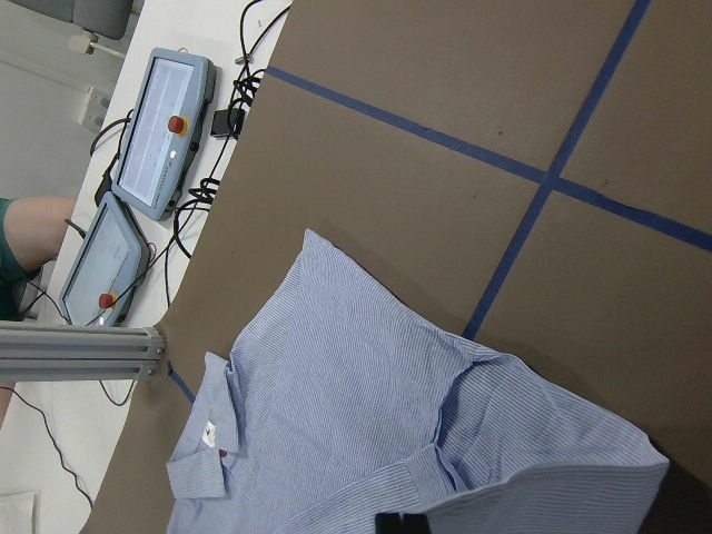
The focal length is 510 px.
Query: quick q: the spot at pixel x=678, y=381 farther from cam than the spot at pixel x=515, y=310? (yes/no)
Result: no
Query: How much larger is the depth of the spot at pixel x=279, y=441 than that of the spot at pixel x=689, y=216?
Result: 20.1 centimetres
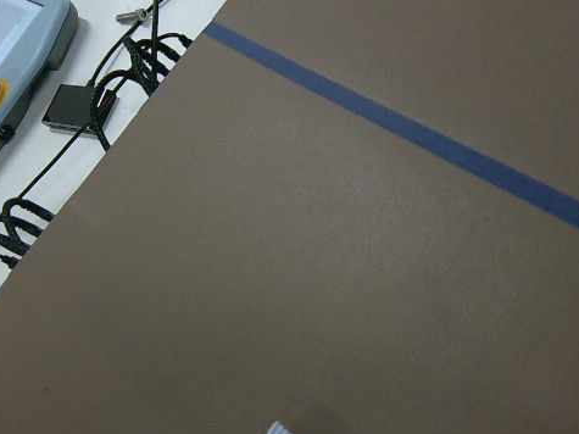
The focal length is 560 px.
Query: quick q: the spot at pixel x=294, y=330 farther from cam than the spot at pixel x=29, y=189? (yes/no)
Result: no
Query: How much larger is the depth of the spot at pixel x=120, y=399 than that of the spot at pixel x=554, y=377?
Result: 7.4 centimetres
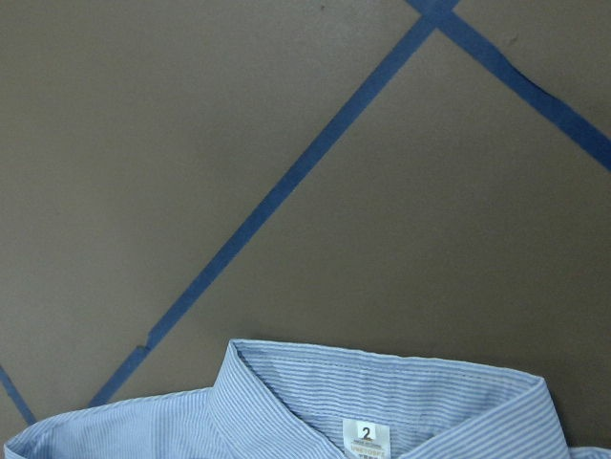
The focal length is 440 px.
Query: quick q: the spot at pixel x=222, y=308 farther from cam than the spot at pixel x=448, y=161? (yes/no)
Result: yes
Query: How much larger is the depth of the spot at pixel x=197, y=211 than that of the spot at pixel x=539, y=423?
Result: 8.1 centimetres
